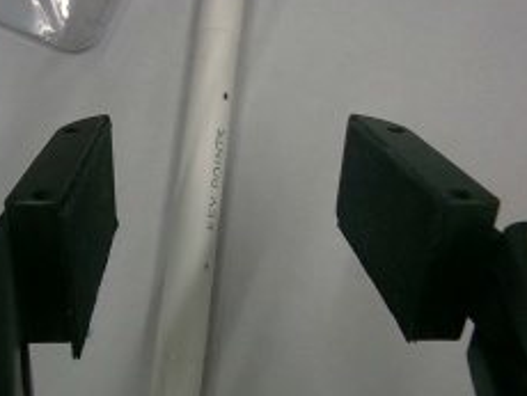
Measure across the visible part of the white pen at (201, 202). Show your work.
Physical size ≈ 1.3 cm
Edges: (172, 199), (220, 204)
Apparent size = √((220 - 172)² + (204 - 199)²) = 48 px
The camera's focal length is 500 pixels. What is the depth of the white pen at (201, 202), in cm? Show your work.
Distance = focal length × physical size / apparent size = 500 × 1.3 / 48 = 13.5 cm
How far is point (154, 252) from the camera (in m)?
0.143
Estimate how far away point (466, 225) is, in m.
0.075
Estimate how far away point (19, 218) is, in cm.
7.2
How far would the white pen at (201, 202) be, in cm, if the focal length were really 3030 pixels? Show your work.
Distance = focal length × physical size / apparent size = 3030 × 1.3 / 48 = 82.1 cm
